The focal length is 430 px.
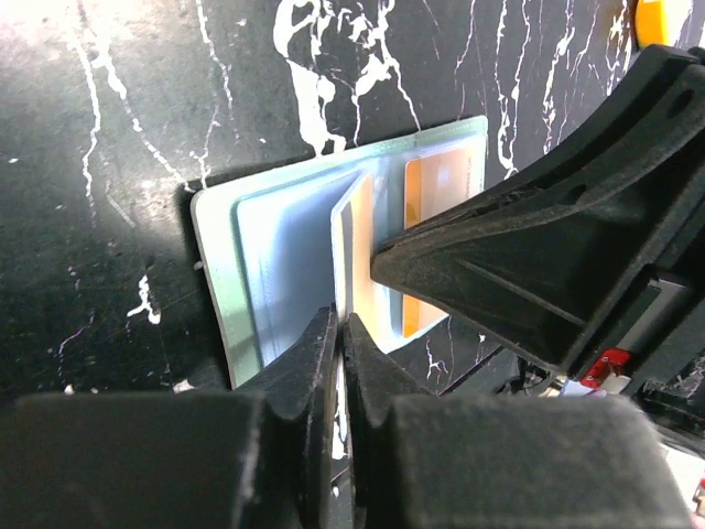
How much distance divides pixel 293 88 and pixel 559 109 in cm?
20.9

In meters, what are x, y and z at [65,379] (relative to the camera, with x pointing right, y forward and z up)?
(-0.077, 0.118, -0.031)

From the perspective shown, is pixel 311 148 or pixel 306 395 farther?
pixel 311 148

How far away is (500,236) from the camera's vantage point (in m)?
0.14

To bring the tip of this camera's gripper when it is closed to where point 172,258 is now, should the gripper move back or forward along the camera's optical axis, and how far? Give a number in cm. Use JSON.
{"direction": "back", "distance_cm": 2.0}

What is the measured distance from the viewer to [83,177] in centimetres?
10.8

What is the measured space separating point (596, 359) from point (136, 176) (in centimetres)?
15.4

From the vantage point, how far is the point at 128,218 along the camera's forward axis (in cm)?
11.8

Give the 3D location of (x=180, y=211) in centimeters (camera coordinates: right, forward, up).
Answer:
(-4.8, 12.7, 1.7)

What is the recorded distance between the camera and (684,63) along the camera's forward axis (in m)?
0.12

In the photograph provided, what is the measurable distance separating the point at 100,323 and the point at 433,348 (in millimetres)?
182

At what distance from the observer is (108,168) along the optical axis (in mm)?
111

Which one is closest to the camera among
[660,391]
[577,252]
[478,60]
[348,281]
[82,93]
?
[82,93]

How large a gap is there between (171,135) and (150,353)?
0.217 ft

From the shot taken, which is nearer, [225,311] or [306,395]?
[306,395]

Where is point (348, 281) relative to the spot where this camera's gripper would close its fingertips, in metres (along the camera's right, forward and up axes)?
(0.003, 0.009, 0.014)

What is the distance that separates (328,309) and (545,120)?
205mm

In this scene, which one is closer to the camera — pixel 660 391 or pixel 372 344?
pixel 372 344

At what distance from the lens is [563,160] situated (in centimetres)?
14.5

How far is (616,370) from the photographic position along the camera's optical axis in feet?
0.47

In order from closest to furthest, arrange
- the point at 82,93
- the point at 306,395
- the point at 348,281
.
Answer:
the point at 306,395 → the point at 82,93 → the point at 348,281

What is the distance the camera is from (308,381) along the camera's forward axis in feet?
0.28

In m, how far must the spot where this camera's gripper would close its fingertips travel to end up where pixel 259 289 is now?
0.03

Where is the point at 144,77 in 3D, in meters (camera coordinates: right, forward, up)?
(-0.052, 0.111, 0.049)

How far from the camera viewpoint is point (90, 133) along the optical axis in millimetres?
106

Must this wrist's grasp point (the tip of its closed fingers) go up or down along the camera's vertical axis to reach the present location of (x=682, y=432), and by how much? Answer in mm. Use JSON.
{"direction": "down", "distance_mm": 105}

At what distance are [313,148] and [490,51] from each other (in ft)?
0.39
